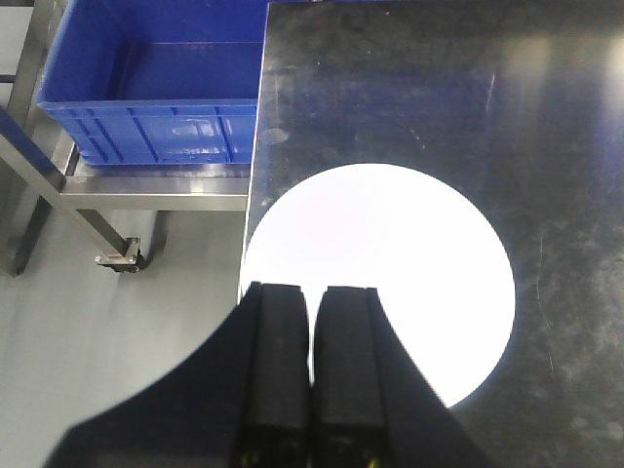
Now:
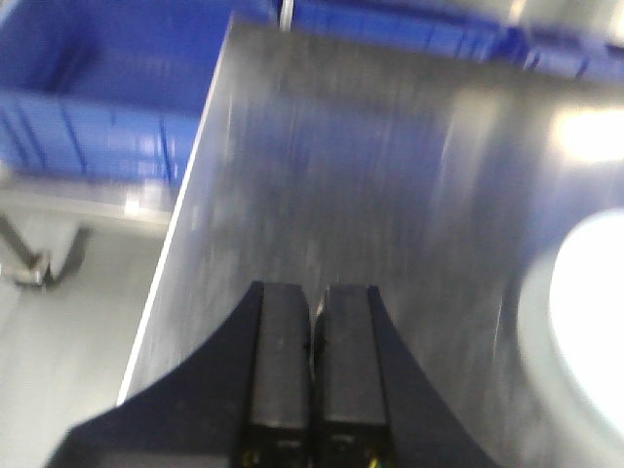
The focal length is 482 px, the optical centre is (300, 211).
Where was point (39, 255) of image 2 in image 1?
[129, 243]
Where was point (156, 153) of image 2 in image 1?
[216, 134]
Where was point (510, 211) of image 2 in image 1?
[551, 148]
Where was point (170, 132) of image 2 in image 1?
[225, 114]
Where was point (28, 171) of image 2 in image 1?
[109, 165]
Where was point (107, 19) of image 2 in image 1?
[151, 14]
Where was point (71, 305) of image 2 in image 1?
[163, 281]
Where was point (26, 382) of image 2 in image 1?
[138, 351]
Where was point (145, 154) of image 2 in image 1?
[206, 136]
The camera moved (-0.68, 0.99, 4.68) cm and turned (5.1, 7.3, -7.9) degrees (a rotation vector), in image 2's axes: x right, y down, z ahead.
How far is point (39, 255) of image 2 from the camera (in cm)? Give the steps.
Match in image 1: (129, 243)
Lens distortion: small
With the camera's turn undone = (129, 243) rotated by (-5.1, -7.3, 7.9) degrees = (48, 260)
Shift in x = 48 - 39 = 9 px, too small to triangulate
Depth by eye ≈ 107.1 cm
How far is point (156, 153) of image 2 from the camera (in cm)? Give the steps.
Match in image 1: (216, 134)
Lens distortion: small
With the camera's turn undone = (216, 134) rotated by (-5.1, -7.3, 7.9) degrees = (161, 161)
Shift in y = 161 - 153 = 8 px, too small to triangulate
Depth by eye ≈ 78.0 cm
